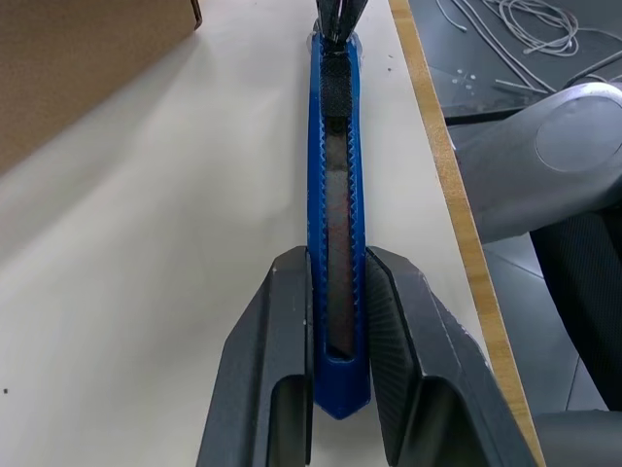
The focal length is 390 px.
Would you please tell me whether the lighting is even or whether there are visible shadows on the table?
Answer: Soft shadows are visible
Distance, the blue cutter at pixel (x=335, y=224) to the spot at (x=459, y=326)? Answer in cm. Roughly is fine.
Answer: 4
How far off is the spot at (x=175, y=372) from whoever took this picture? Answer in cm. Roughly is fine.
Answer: 9
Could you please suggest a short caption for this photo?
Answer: Gripper at a white-topped table
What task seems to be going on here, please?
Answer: The gripper seems to be grasping or handling a blue utility cutter over a table.
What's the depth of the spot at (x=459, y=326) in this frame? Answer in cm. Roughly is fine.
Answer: 7
